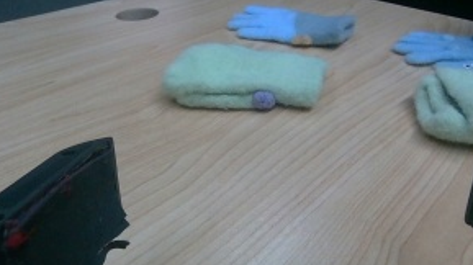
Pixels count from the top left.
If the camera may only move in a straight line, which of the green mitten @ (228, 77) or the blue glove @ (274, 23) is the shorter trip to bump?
the green mitten
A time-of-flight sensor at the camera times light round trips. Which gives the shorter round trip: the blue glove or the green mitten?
the green mitten
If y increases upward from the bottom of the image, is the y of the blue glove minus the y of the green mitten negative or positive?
positive
